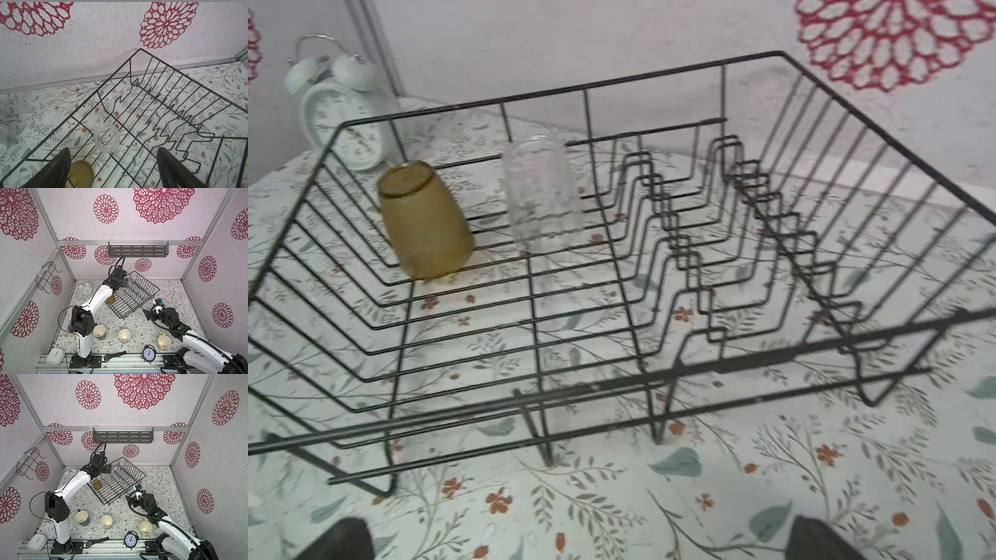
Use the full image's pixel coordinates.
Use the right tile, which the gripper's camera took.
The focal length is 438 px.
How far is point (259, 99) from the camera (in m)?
0.647
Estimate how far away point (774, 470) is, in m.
0.286
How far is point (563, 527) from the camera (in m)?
0.276
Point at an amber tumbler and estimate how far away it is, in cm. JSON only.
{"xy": [425, 220], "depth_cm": 37.6}
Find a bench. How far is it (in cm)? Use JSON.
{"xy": [908, 557], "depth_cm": 24.7}
